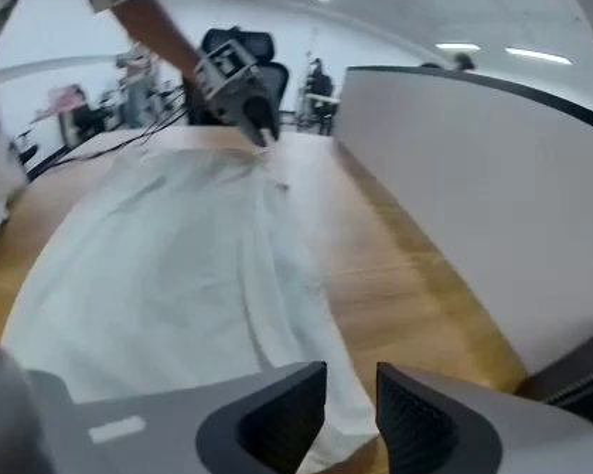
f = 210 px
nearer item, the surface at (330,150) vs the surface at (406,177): the surface at (406,177)
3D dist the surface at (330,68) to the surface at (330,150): 558.8 cm
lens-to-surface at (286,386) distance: 7.2 cm
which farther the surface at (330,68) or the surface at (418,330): the surface at (330,68)
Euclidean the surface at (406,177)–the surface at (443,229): 13.2 cm
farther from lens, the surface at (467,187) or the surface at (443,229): the surface at (443,229)
